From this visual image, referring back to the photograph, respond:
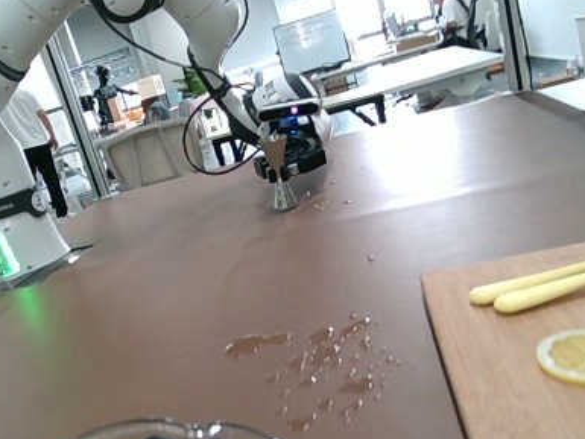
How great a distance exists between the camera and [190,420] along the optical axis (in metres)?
0.44

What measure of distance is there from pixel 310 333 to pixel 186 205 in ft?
2.56

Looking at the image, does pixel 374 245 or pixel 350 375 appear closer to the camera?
pixel 350 375

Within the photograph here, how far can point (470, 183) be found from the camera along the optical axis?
861 mm

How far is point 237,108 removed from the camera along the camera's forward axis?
1098 mm

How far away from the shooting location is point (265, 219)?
3.177 feet

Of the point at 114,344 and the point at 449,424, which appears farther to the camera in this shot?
the point at 114,344

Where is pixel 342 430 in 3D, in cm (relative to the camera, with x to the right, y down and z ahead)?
(3.2, 13.9, 38.8)

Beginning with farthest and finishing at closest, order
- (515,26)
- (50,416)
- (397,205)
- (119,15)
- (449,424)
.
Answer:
(515,26) → (119,15) → (397,205) → (50,416) → (449,424)

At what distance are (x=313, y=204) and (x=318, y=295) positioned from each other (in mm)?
371

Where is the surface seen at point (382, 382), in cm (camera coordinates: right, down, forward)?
(6.4, 11.9, 43.3)

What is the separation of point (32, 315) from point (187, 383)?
411 millimetres

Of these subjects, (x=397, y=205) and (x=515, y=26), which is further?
(x=515, y=26)

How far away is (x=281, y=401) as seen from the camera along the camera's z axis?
17.19 inches

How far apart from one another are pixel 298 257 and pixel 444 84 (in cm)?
204.2

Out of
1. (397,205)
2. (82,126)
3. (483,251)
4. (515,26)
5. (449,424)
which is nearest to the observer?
(449,424)

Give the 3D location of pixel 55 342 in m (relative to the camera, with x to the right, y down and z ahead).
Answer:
(-0.283, 0.147, 0.672)

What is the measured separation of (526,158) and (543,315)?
526mm

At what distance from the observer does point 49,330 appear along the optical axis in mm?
718

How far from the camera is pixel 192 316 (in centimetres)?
64.4

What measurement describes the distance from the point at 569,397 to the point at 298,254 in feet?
1.45

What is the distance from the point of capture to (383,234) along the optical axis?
74.2cm

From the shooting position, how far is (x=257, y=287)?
67.7 centimetres
